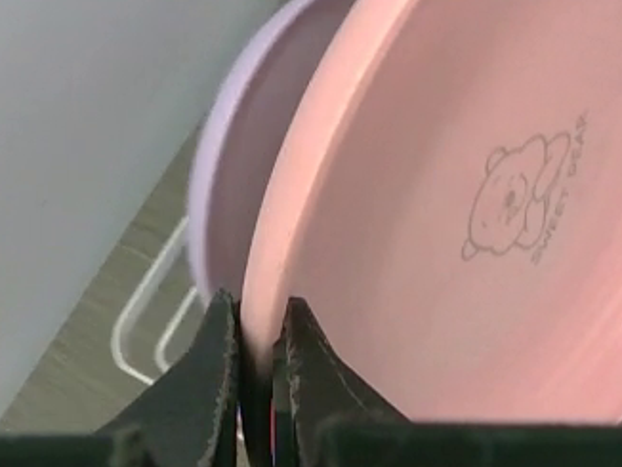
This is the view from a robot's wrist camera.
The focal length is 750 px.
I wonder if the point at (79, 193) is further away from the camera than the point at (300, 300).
Yes
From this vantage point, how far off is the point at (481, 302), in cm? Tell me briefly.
20.7 cm.
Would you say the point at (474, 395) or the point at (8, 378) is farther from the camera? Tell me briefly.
That would be the point at (8, 378).
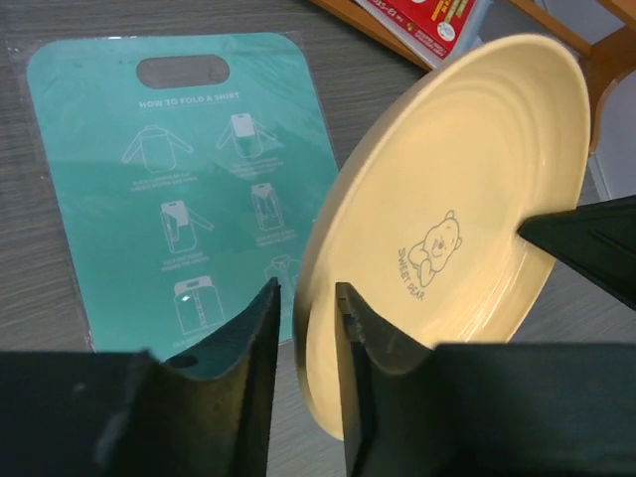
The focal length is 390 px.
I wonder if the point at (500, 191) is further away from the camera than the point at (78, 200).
No
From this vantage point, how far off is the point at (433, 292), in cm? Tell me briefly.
21.5 cm.
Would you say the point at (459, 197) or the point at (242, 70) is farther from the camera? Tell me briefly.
That would be the point at (242, 70).
